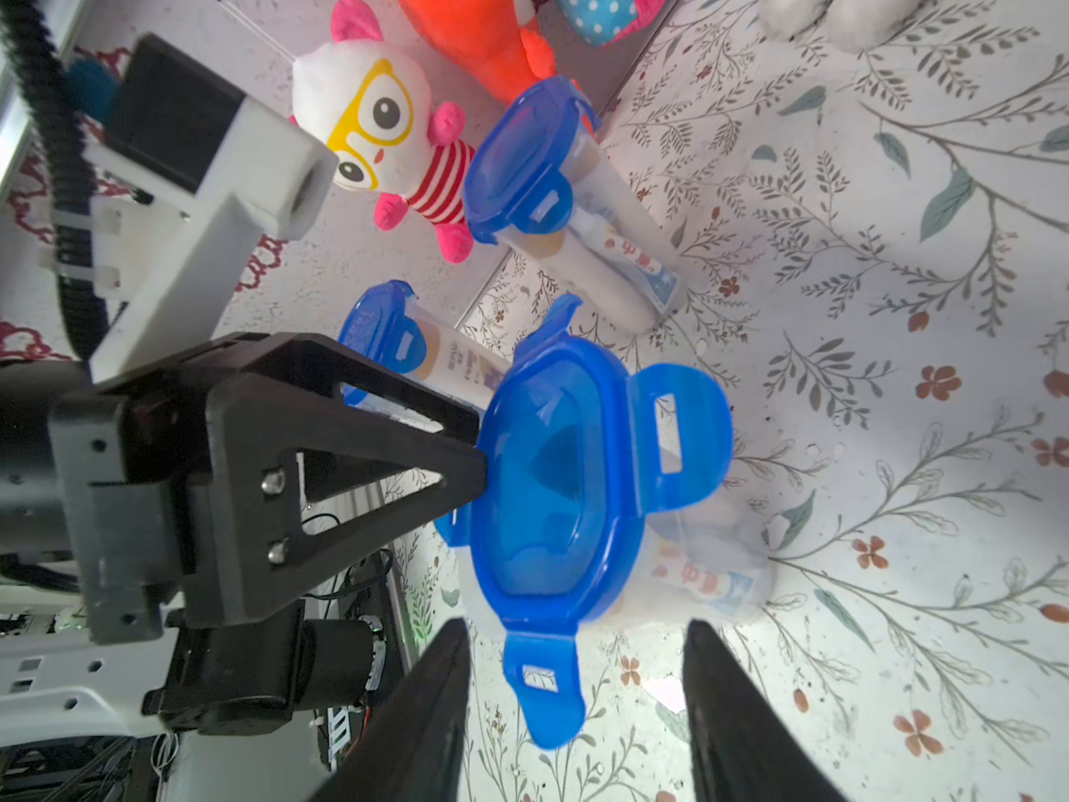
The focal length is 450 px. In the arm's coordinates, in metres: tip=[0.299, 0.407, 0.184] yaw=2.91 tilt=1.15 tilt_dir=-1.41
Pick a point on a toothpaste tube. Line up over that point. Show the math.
Toothpaste tube: at (696, 576)
Going straight down, the gripper lands at: (810, 667)
Offset right in the image ~ -0.012 m
Offset up in the image ~ 0.026 m
Image right, in the arm's axes = (cos(yaw), sin(yaw)) = (cos(2.91), sin(2.91)) = (-0.973, 0.230)
Image up, in the arm's axes = (-sin(yaw), cos(yaw)) = (-0.230, -0.973)
Move = offset right * image right + offset up * image up = -0.012 * (-0.973, 0.230) + 0.026 * (-0.230, -0.973) = (0.006, -0.028) m
Goal = tip + move = (0.299, 0.407) + (0.006, -0.028) = (0.305, 0.379) m
Length of the move = sqrt(0.006**2 + (-0.028)**2) = 0.029 m
Lined up already (within 0.02 m)? 0.029 >= 0.02, so no
